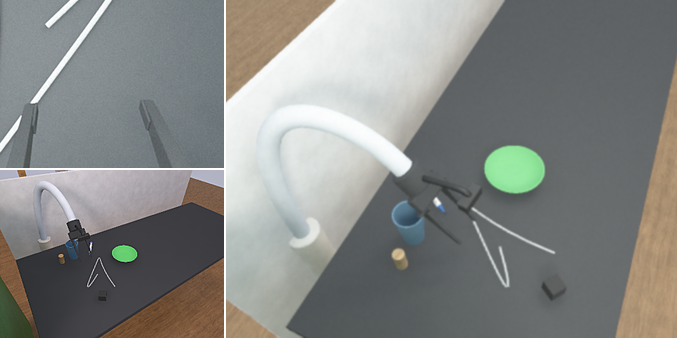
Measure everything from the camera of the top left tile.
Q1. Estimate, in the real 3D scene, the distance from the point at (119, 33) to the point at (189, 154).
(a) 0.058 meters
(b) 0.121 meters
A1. b

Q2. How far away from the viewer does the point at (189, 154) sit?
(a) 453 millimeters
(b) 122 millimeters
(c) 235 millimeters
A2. c

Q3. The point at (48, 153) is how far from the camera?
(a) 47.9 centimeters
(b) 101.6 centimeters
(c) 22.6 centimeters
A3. c

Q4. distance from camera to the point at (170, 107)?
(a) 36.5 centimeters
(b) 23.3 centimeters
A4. b

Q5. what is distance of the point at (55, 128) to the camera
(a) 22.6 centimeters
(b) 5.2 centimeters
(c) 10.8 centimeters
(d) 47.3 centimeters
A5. a

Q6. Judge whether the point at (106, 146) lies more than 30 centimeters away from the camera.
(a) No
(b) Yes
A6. a

